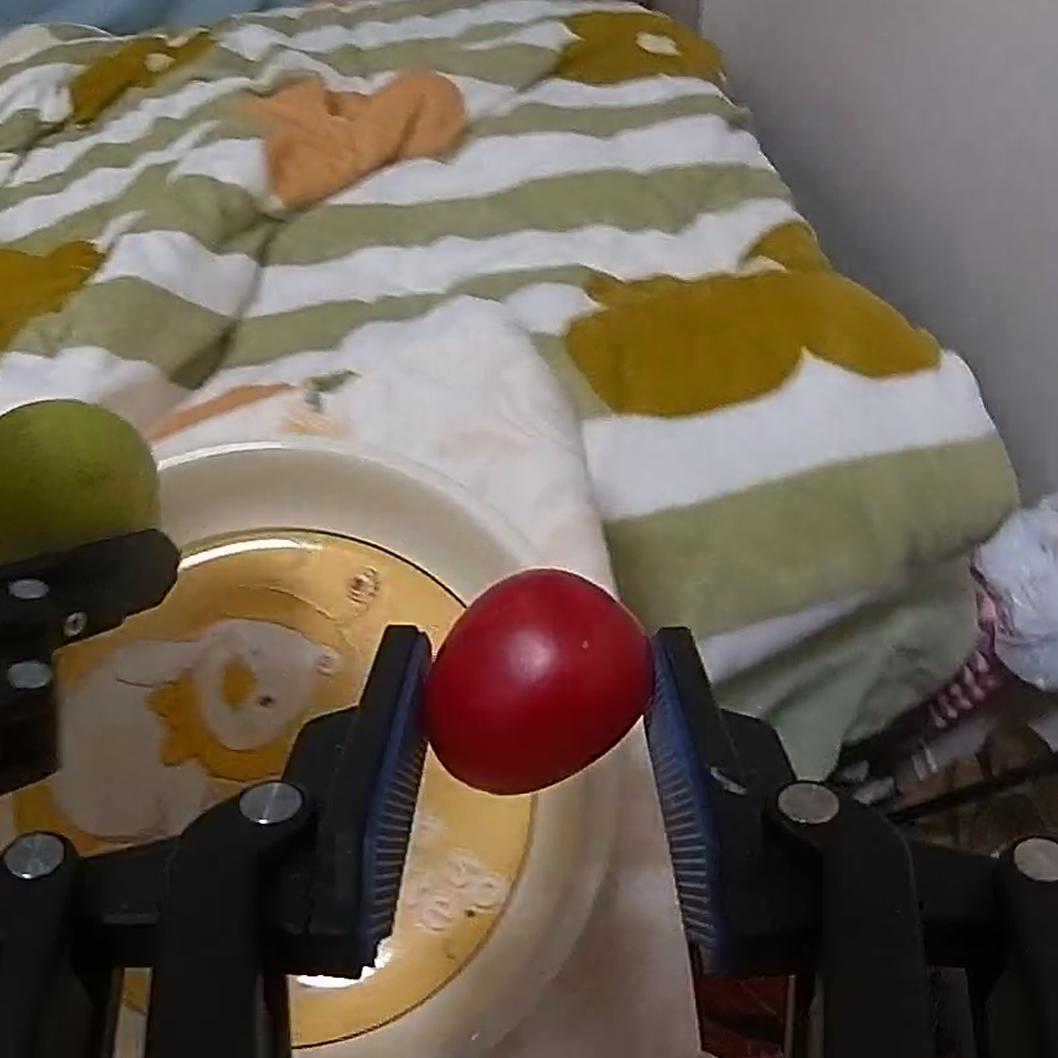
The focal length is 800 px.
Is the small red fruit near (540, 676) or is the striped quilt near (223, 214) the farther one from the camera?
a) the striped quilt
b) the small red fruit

a)

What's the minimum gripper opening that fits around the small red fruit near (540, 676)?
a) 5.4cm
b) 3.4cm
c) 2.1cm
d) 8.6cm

b)

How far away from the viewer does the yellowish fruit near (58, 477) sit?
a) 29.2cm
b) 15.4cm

b)

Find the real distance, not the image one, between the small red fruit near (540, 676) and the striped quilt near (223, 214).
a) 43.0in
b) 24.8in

b)

